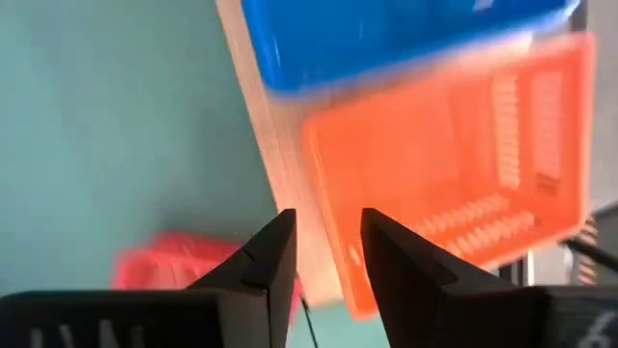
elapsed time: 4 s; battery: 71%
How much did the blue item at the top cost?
Can't tell from the photo.
Camera distance of the point at 128,280 in millimeters?
The point at 128,280 appears at a camera distance of 195 mm.
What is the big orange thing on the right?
It is a shallow plastic basket with slots in it.
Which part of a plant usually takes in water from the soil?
The roots
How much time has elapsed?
4 s
What's the spatial distance between the point at 341,311 and the orange basket at 463,145 in millimeters?
From the point at 341,311 to the orange basket at 463,145 it is 178 mm.
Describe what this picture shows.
A black gripper points towards a green surface with blue, orange and red plastic containers around it, in a slightly blurry view.
